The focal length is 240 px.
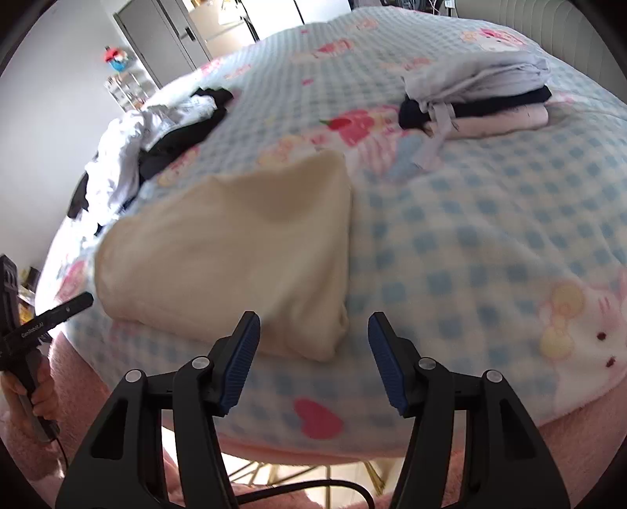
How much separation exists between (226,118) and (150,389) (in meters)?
0.545

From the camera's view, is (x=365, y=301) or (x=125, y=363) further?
(x=125, y=363)

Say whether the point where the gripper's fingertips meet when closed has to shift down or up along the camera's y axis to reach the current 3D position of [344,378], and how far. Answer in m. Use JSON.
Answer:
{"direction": "down", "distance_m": 0.042}

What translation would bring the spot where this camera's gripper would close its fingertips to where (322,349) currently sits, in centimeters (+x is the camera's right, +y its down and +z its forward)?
(0.5, 1.8, 0.5)

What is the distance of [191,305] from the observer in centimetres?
15.1

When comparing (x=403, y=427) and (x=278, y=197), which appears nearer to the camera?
(x=403, y=427)

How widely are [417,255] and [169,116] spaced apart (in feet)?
2.185

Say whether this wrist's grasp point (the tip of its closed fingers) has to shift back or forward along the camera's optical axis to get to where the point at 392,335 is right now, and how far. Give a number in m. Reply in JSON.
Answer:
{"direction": "back", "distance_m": 0.038}

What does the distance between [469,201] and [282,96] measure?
1.398 ft

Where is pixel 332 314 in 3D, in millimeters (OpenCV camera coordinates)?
(12, 34, 139)

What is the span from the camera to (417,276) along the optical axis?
5.77 inches

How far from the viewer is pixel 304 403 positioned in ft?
0.458

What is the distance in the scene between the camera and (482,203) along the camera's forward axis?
0.490 ft

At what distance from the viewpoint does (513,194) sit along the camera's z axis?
14.5 cm

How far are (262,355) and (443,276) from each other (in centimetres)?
13.6

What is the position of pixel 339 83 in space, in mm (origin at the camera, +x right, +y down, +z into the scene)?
(54, -335, 378)

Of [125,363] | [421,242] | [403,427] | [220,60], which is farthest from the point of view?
[220,60]

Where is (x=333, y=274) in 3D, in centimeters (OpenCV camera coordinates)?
(1.3, 1.1, 14.8)

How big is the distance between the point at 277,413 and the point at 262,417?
0.014m

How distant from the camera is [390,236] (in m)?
0.169

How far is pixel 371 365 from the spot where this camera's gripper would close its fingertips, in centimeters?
4.9

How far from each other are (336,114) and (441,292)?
0.295 meters

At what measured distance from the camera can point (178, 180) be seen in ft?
1.150

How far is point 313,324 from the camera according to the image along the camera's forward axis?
134 millimetres

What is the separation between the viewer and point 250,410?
0.148 meters

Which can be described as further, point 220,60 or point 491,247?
point 220,60

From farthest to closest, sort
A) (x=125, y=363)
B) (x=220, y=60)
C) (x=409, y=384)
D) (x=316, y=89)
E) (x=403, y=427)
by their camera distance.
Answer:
(x=220, y=60), (x=316, y=89), (x=125, y=363), (x=403, y=427), (x=409, y=384)
